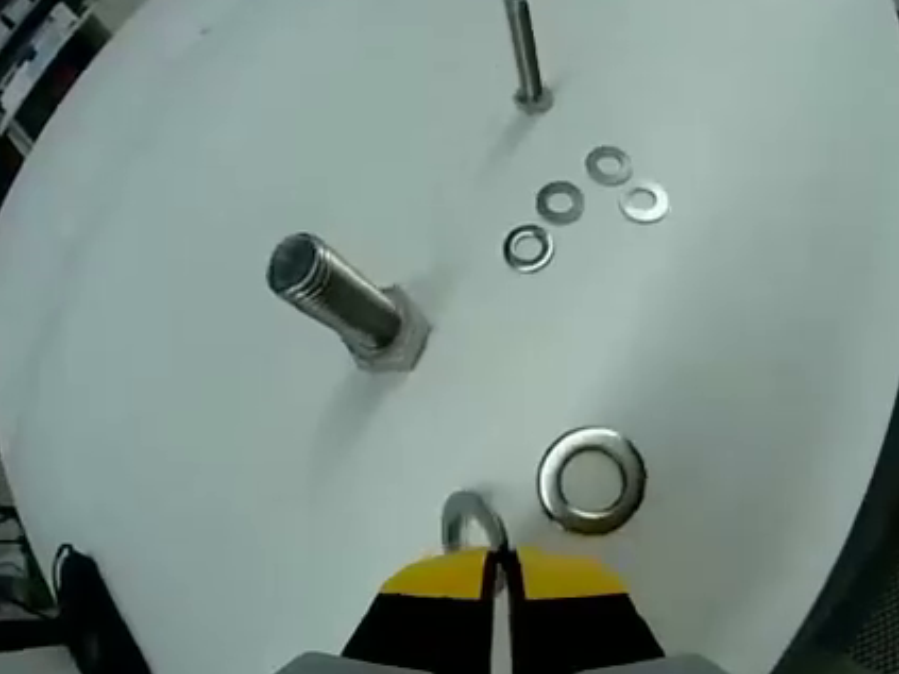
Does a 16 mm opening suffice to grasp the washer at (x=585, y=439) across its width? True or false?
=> false
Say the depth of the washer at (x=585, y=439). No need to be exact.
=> Along the camera's viewing axis, the washer at (x=585, y=439) is 152 mm out.
